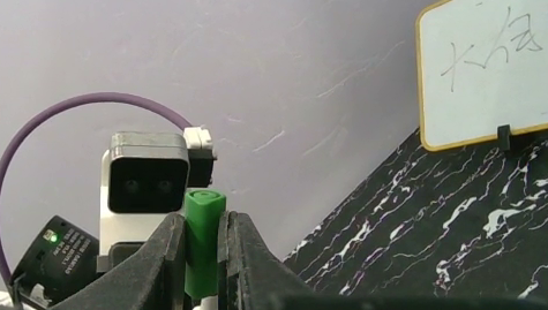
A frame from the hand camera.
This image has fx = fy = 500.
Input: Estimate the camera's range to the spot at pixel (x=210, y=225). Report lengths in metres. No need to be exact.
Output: 0.14 m.
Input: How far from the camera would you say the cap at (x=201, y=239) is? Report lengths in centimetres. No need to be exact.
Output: 14 cm.
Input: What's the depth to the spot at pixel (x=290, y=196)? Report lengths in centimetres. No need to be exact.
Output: 80 cm.
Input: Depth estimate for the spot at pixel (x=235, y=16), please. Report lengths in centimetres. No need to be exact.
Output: 71 cm.
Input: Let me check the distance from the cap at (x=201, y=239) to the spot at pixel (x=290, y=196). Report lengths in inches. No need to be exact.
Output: 26 in.
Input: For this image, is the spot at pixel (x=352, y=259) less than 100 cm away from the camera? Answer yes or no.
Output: Yes.
